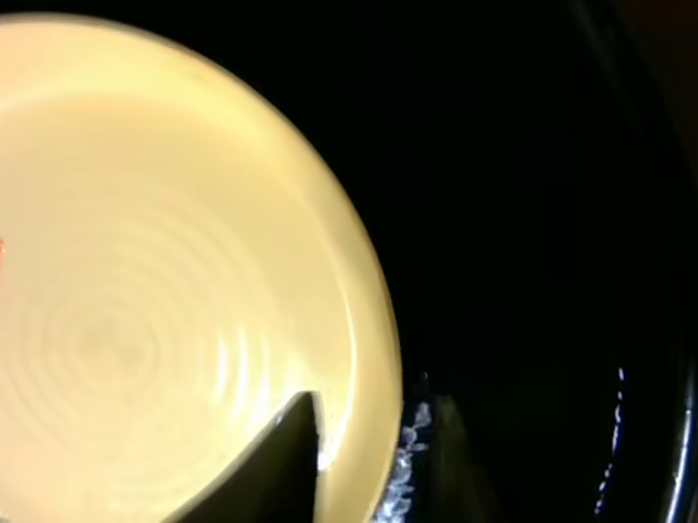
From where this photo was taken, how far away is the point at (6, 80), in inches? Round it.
6
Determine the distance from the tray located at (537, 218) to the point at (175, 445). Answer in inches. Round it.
5
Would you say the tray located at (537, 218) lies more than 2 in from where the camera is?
yes
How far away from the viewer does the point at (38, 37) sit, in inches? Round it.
5
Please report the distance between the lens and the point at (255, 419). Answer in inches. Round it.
6
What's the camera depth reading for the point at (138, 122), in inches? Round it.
6
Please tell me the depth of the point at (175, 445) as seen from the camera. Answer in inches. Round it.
6
